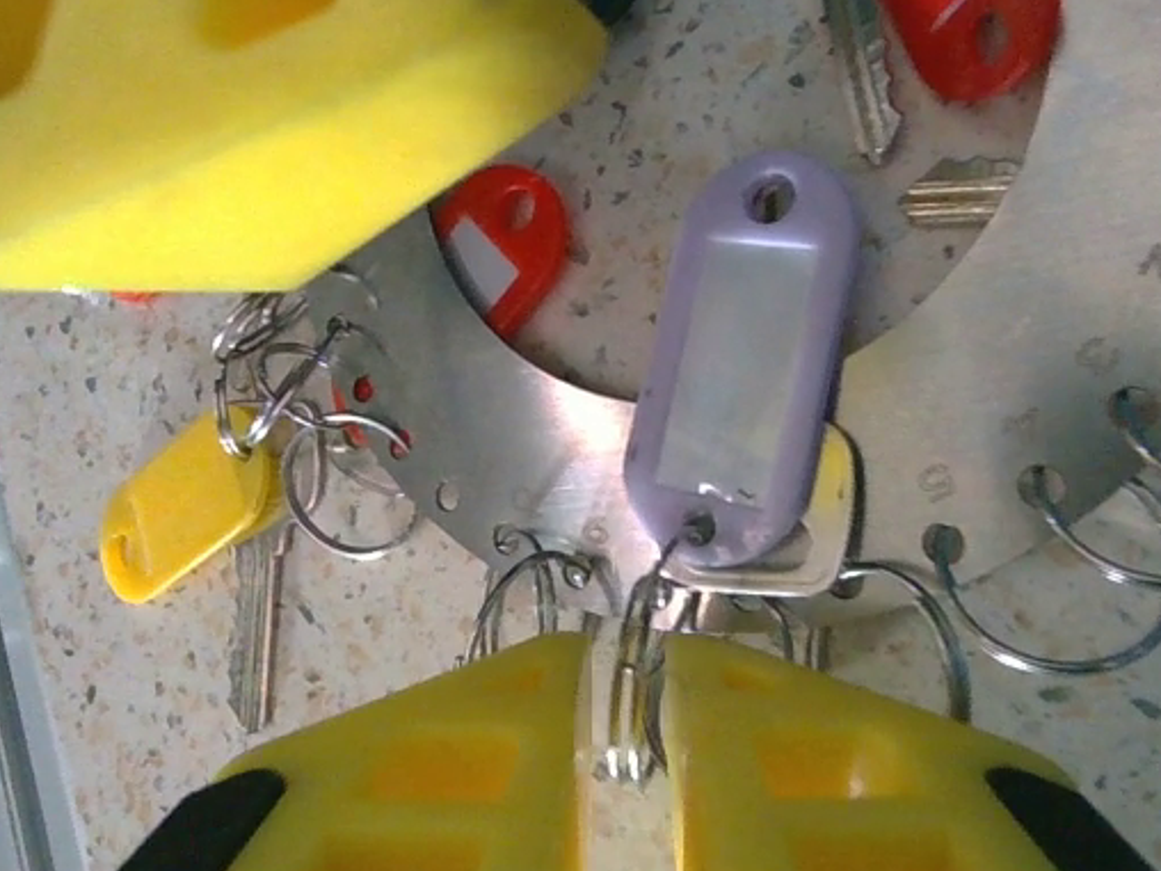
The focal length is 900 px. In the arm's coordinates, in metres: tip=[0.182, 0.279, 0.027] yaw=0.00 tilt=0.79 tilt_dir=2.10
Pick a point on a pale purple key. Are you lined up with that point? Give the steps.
Pale purple key: at (739, 344)
Where the gripper would land, going straight down: (695, 652)
Offset right in the picture ≈ 0.009 m
Offset up in the picture ≈ 0.037 m
Picture right, in the arm's axes = (cos(yaw), sin(yaw)) = (cos(0.00), sin(0.00)) = (1.000, 0.000)
Picture up, in the arm's axes = (-sin(yaw), cos(yaw)) = (0.000, 1.000)
Move = offset right * picture right + offset up * picture up = 0.009 * (1.000, 0.000) + 0.037 * (0.000, 1.000) = (0.009, 0.037) m
Goal = tip + move = (0.182, 0.279) + (0.009, 0.037) = (0.191, 0.316) m
Distance to move = sqrt(0.009^2 + 0.037^2) = 0.038 m
Lined up (within 0.02 m)? 0.038 >= 0.02, so no
